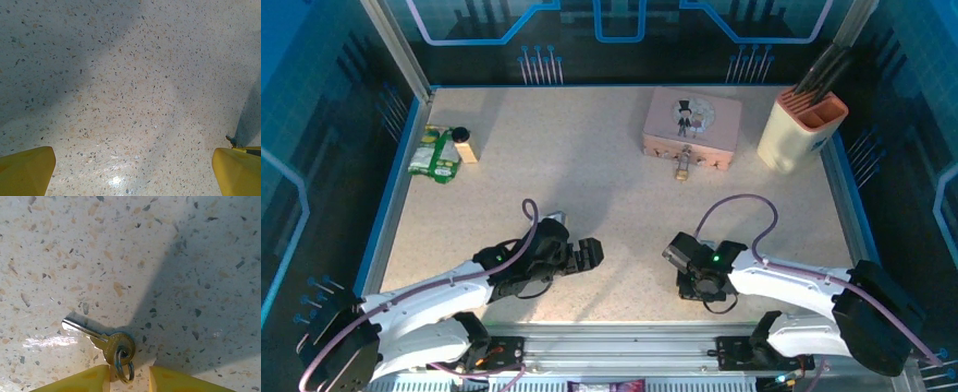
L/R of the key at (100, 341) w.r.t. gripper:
Left.
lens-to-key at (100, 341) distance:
9.0 cm.
